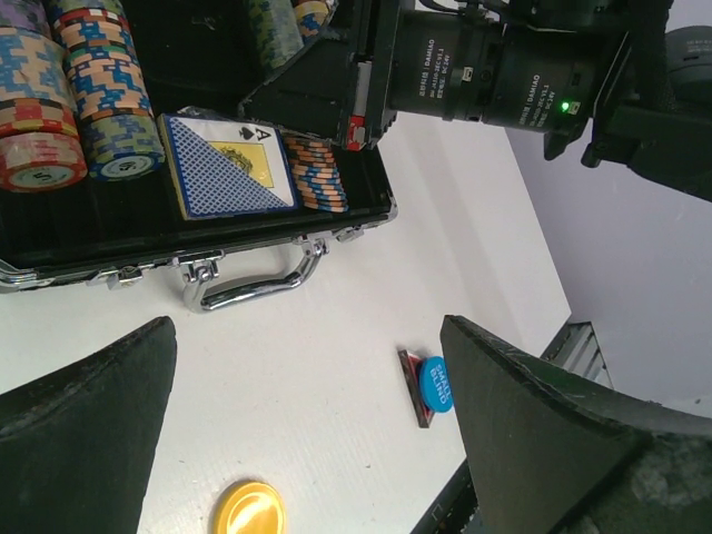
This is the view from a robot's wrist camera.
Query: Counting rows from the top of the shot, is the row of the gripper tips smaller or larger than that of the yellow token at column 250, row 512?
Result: smaller
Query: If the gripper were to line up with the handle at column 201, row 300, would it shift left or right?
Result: left
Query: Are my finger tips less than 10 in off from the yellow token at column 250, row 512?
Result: yes
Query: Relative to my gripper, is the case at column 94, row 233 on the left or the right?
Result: left
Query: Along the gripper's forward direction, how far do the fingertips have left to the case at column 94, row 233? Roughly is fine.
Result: 9 cm
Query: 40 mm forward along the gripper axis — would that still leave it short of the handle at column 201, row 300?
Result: yes
